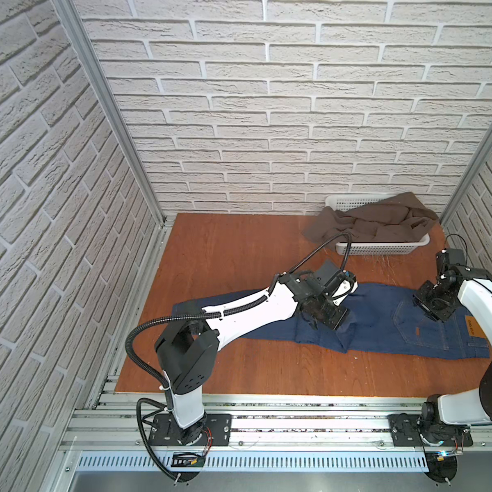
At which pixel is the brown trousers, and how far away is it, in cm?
(401, 217), 115.0 cm
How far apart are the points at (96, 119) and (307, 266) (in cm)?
75.2
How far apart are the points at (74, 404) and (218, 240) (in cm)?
65.5
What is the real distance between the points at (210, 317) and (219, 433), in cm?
44.2
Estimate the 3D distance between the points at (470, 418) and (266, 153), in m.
0.927
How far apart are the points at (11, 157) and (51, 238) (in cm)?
18.6
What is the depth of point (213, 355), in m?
0.469
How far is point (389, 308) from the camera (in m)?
0.974
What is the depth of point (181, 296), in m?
1.005
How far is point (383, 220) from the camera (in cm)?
117.6
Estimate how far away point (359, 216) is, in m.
1.180
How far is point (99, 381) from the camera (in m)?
0.873
